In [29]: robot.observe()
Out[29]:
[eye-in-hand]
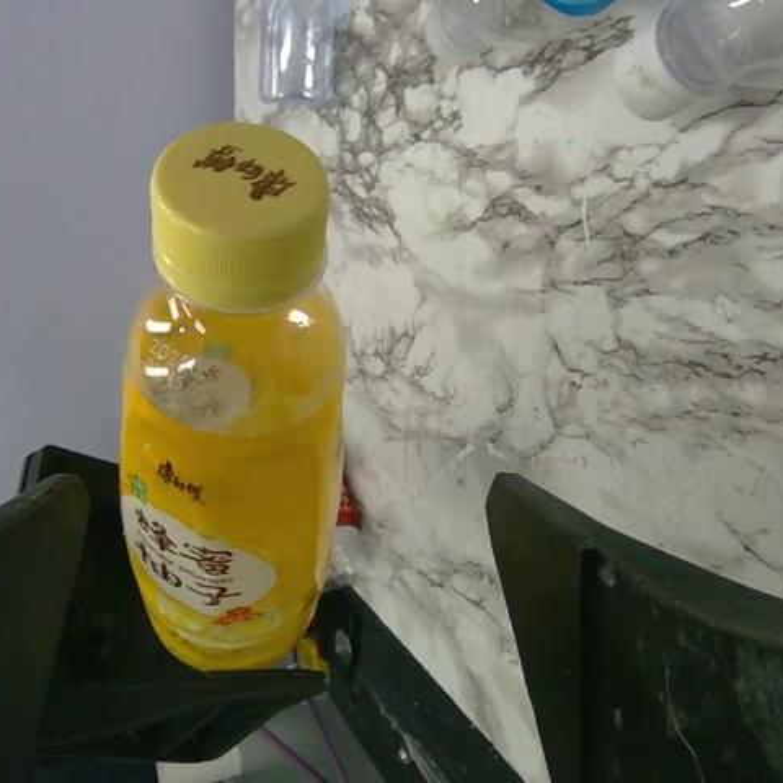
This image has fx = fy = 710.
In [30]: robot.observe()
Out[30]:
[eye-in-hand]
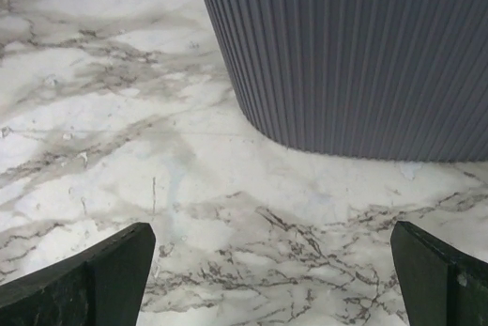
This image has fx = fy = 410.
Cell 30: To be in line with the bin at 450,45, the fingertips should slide 7cm right.
